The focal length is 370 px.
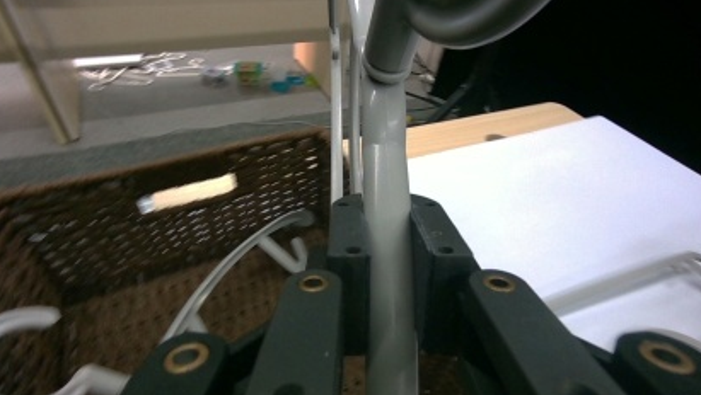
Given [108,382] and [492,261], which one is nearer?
[108,382]

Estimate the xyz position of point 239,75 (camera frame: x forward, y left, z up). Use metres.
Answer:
(2.024, 0.605, 0.666)

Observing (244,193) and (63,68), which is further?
(63,68)

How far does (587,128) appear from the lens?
26.79 inches

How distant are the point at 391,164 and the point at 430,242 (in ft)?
0.113

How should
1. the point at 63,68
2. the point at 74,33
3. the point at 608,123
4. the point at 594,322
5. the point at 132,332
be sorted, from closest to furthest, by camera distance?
the point at 132,332 → the point at 594,322 → the point at 608,123 → the point at 74,33 → the point at 63,68

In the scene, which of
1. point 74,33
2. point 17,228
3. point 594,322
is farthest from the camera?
point 74,33

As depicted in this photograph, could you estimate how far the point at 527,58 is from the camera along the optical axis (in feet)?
4.577

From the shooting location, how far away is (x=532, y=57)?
4.504 ft

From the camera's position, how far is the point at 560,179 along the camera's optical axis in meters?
0.553

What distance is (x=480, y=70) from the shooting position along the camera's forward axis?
1.571m

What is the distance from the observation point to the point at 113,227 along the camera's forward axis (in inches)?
12.20

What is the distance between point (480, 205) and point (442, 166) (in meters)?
0.085

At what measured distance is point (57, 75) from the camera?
1.524 meters

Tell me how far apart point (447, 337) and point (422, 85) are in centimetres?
219.8

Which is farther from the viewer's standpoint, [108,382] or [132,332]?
[132,332]

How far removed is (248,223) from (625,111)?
121.6 centimetres

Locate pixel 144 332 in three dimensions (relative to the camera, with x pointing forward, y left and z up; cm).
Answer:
(31.0, 17.4, -11.4)

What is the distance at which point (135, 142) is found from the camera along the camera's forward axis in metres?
1.602

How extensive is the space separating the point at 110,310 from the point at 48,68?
1.571 metres

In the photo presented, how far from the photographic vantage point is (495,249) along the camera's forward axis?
43.4 cm

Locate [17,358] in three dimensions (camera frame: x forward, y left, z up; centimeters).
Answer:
(22.8, 20.5, -9.9)

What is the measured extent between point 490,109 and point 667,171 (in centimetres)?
108.8
